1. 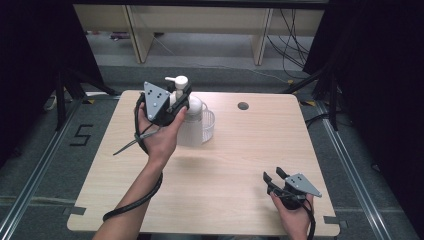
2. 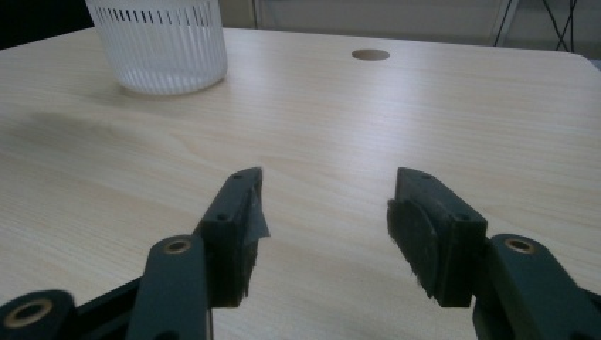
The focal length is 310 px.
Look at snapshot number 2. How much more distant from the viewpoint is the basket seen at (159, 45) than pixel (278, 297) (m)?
0.166
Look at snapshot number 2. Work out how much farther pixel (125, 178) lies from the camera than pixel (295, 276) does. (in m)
0.073
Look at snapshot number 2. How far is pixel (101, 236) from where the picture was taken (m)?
0.187
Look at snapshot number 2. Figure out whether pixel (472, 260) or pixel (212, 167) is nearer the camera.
pixel (472, 260)
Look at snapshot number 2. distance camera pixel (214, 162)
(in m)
0.243
